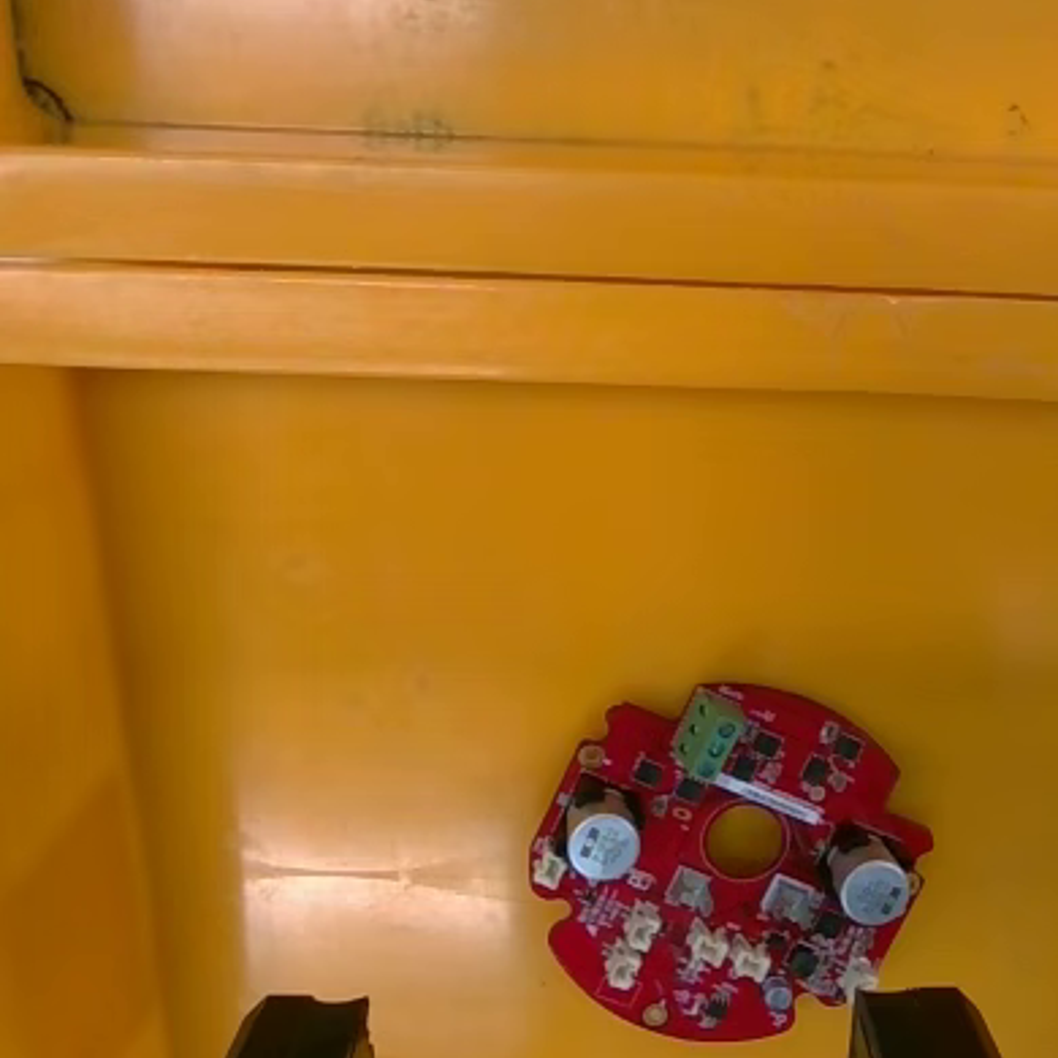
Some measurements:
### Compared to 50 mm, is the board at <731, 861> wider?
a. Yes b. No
a. Yes

